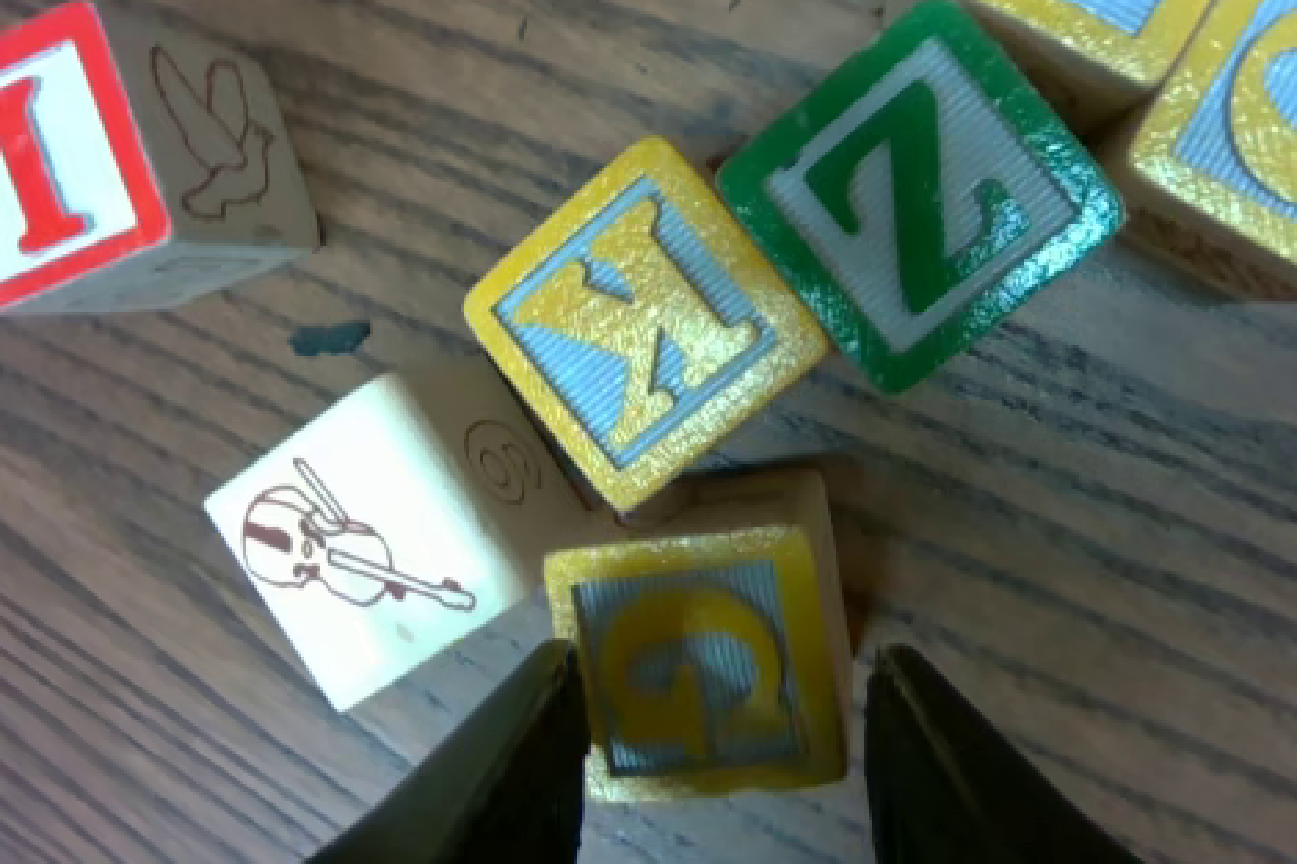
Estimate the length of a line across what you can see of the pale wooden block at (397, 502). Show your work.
True size ≈ 3.0 cm
Endpoints: (334, 407), (480, 626)
Size in pixels = √((480 - 334)² + (626 - 407)²) = 263 px
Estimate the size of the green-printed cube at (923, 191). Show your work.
True size ≈ 3.0 cm
Endpoints: (800, 292), (1038, 99)
Size in pixels = √((1038 - 800)² + (292 - 99)²) = 306 px
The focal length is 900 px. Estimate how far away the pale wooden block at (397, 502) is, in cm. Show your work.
Depth = focal length × true size / size in pixels = 900 × 3.0 / 263 = 10.3 cm
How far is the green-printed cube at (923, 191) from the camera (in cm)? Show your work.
Depth = focal length × true size / size in pixels = 900 × 3.0 / 306 = 8.8 cm
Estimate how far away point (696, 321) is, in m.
0.095
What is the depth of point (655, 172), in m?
0.094
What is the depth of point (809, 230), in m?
0.092
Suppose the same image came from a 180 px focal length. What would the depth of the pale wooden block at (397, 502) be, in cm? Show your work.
Depth = focal length × true size / size in pixels = 180 × 3.0 / 263 = 2.1 cm
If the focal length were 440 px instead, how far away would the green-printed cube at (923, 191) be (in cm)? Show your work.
Depth = focal length × true size / size in pixels = 440 × 3.0 / 306 = 4.3 cm
